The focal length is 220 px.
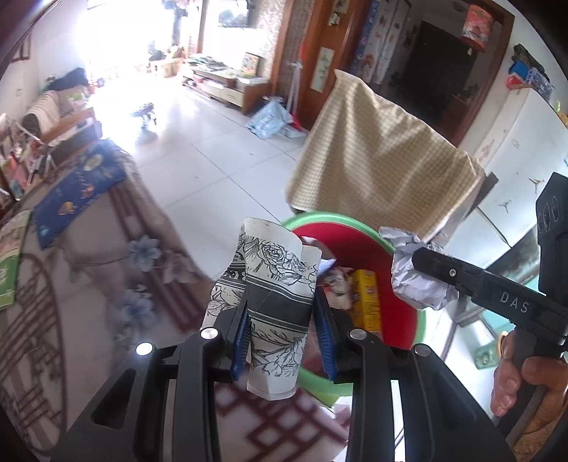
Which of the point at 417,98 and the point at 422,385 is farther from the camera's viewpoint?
the point at 417,98

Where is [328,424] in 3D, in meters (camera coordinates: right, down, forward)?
(0.053, 0.224, 0.190)

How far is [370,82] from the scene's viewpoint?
1985 mm

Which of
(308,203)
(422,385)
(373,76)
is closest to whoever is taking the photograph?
(422,385)

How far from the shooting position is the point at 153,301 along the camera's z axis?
0.805ft

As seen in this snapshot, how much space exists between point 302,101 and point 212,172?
48.45 inches

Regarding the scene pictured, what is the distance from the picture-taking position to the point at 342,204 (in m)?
0.555

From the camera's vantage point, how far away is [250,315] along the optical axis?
95 mm

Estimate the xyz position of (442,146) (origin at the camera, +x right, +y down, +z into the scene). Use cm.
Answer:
(33.1, -19.6, 33.9)

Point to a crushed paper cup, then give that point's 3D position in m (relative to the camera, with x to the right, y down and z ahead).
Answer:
(275, 302), at (-0.004, 0.028, 0.095)

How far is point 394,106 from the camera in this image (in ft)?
1.222

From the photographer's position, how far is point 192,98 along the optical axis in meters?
2.360

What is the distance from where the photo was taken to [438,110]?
215.8 centimetres

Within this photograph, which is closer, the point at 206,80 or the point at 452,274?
the point at 452,274

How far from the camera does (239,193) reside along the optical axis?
1.418 meters

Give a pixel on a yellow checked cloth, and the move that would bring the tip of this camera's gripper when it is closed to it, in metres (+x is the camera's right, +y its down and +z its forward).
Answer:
[383, 166], offset (0.228, -0.202, 0.314)

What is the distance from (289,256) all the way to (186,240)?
1170 mm

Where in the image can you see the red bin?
[390, 269]

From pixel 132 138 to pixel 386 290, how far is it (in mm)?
2448

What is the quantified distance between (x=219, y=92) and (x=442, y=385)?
2.944 m

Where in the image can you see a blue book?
(76,192)
